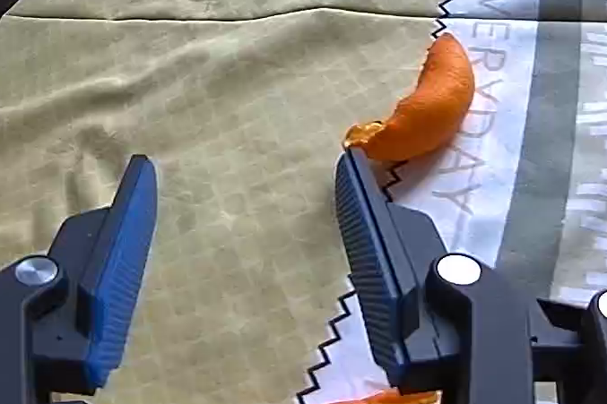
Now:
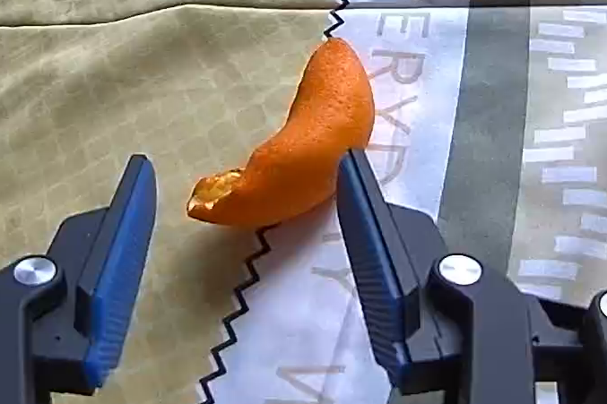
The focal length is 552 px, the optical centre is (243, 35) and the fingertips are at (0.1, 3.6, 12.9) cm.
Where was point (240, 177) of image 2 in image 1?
[385, 122]
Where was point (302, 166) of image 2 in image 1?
[436, 115]
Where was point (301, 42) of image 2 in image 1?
[414, 40]
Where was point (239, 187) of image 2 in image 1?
[388, 126]
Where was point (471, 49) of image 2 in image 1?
[539, 49]
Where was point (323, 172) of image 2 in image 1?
[444, 120]
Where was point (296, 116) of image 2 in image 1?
[424, 81]
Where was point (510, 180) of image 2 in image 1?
[568, 135]
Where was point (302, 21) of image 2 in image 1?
[414, 25]
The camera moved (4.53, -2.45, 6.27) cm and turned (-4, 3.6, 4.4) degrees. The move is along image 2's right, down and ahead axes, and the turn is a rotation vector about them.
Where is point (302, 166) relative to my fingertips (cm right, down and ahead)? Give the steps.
Match in image 1: (436, 115)
Lens distortion: small
With the camera's turn undone = (436, 115) rotated by (4, -3.6, -4.4) degrees = (401, 62)
Shift in y = 62 - 166 = -104 px
Pixels from centre = 62 - 35 = 27 px
Depth = (focal length * move down - pixels from centre * move ahead) / shift = (552 * (-2.45) - 27 * 6.27) / (-104) = (-1352.4 - 169.29) / (-104) = -1521.69 / (-104) = 14.6 cm
Right of the camera = (x - centre x) * depth / focal length = (302 - 243) * 14.6 / 552 = 1.6 cm
Down from the camera = (y - centre y) * depth / focal length = (166 - 35) * 14.6 / 552 = 3.5 cm
Offset = (right, down, depth) - fingertips = (1.6, 3.5, 14.6) - (0.1, 3.6, 12.9) = (1.5, -0.1, 1.7) cm
Would closing now pinch that exact spot? no
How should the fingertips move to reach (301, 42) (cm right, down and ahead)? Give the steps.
Match in image 1: (414, 40)
Lens distortion: too large to triangulate
Depth by eye ≈ 20.4 cm
Right of the camera = (x - centre x) * depth / focal length = (301 - 243) * 20.4 / 552 = 2.1 cm
Down from the camera = (y - centre y) * depth / focal length = (42 - 35) * 20.4 / 552 = 0.3 cm
Offset = (right, down, depth) - fingertips = (2.1, 0.3, 20.4) - (0.1, 3.6, 12.9) = (2.0, -3.3, 7.5) cm
Would closing now pinch that exact spot? no
